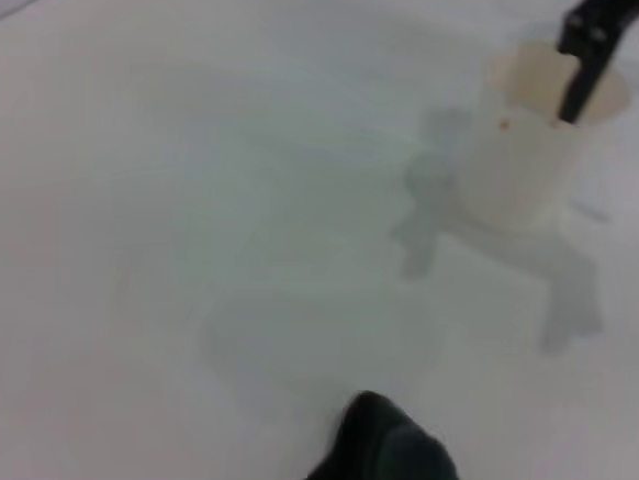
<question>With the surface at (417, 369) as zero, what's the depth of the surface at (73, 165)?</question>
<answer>0.066 metres</answer>
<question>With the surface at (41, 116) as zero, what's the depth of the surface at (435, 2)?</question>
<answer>0.184 metres</answer>
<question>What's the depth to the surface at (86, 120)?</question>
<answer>0.389 metres</answer>
